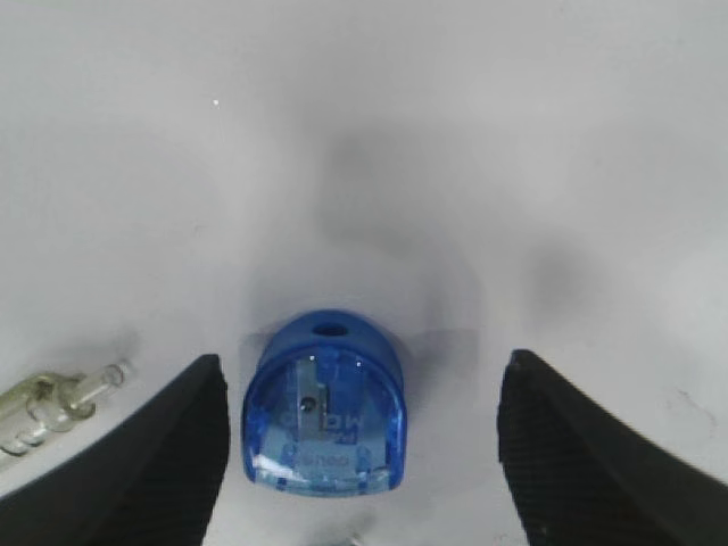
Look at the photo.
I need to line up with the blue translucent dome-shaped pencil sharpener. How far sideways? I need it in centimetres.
Left 0.8 centimetres.

